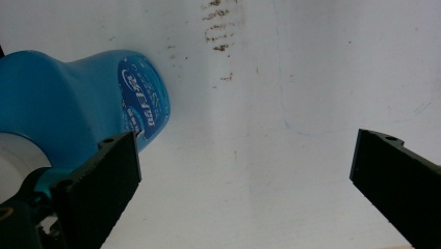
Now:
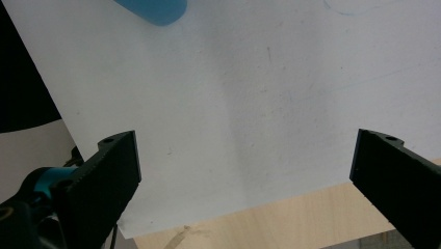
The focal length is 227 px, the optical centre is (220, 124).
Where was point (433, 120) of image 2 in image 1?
[369, 220]
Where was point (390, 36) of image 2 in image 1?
[338, 154]
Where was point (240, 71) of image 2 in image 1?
[210, 165]
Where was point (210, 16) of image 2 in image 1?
[189, 122]
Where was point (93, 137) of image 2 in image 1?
hidden
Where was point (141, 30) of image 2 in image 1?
hidden
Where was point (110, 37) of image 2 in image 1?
hidden
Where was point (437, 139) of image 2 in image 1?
[371, 235]
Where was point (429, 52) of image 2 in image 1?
hidden
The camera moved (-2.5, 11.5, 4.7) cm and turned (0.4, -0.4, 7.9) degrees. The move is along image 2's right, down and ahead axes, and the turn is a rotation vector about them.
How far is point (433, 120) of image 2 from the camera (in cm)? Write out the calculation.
Same point in image 1: (369, 220)
Lens distortion: small
Without the rotation = (369, 220) rotated by (-0.4, 0.4, -7.9) degrees = (384, 201)
Parallax in y = 201 − 120 = 81 px
Pixels from centre = 201 − 124 = 77 px
Depth = (focal length × move down − pixels from centre × move ahead) ÷ parallax = (227 × 11.5 − 77 × 4.7) ÷ 81 = (2610.5 − 361.9) ÷ 81 = 2248.6 ÷ 81 = 27.8 cm
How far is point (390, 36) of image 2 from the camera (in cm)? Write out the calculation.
Same point in image 1: (338, 154)
Lens distortion: small
Without the rotation = (338, 154) rotated by (-0.4, 0.4, -7.9) degrees = (343, 139)
Parallax in y = 139 − 36 = 103 px
Pixels from centre = 139 − 124 = 15 px
Depth = (focal length × move down − pixels from centre × move ahead) ÷ parallax = (227 × 11.5 − 15 × 4.7) ÷ 103 = (2610.5 − 70.5) ÷ 103 = 2540 ÷ 103 = 24.7 cm
